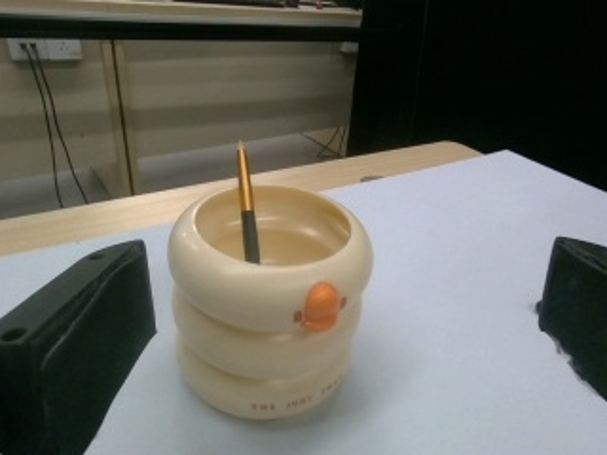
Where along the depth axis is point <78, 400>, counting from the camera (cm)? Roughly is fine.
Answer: Roughly 6 centimetres from the viewpoint.
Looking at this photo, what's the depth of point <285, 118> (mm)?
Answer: Its depth is about 1749 millimetres.
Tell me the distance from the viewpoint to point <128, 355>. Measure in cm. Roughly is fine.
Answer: Its depth is about 8 centimetres.
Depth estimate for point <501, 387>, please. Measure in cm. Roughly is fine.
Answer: I'd say 25 centimetres.
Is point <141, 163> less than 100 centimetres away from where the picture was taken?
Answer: No
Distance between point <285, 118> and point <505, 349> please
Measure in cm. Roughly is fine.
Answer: I'd say 158 centimetres.
